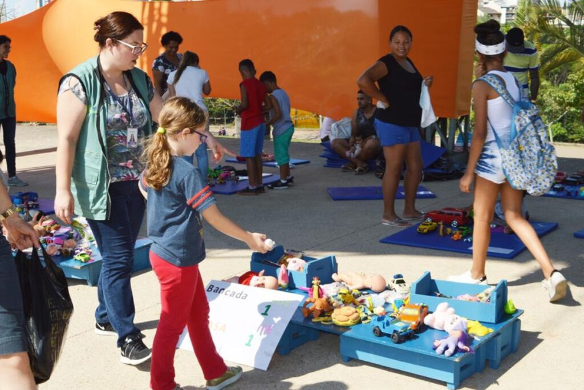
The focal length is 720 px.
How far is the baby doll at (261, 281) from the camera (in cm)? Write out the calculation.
Edges: (238, 277), (278, 283)
True size: about 26.5 cm
Apparent size = sqrt((278 - 238)^2 + (283 - 277)^2) = 40 px
Depth = focal length * true size / apparent size = 720 * 26.5 / 40 = 477.0 cm
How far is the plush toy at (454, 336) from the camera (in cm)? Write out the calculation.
Edges: (433, 342), (471, 342)
True size: about 19.8 cm
Apparent size = 471 - 433 = 38 px
Depth = focal length * true size / apparent size = 720 * 19.8 / 38 = 375.2 cm
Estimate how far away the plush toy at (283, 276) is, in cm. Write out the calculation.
Edges: (282, 264), (283, 288)
True size: about 16.4 cm
Apparent size = sqrt((283 - 282)^2 + (288 - 264)^2) = 24 px
Depth = focal length * true size / apparent size = 720 * 16.4 / 24 = 492.0 cm
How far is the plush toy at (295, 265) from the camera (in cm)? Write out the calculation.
Edges: (287, 263), (306, 263)
True size: about 13.2 cm
Apparent size = 306 - 287 = 19 px
Depth = focal length * true size / apparent size = 720 * 13.2 / 19 = 500.2 cm
